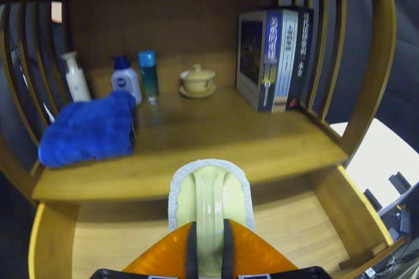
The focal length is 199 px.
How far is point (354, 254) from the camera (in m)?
0.205
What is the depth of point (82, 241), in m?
0.253
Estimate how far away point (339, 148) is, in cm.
30.2
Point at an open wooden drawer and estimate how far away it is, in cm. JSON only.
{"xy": [108, 240], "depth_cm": 26.5}
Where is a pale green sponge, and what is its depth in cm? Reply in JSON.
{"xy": [211, 201], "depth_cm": 13.8}
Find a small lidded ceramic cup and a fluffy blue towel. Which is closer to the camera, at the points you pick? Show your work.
Small lidded ceramic cup: at (198, 80), depth ≈ 42.4 cm
Fluffy blue towel: at (89, 129), depth ≈ 26.7 cm
Compare the depths: 26.7 < 42.4
Answer: fluffy blue towel
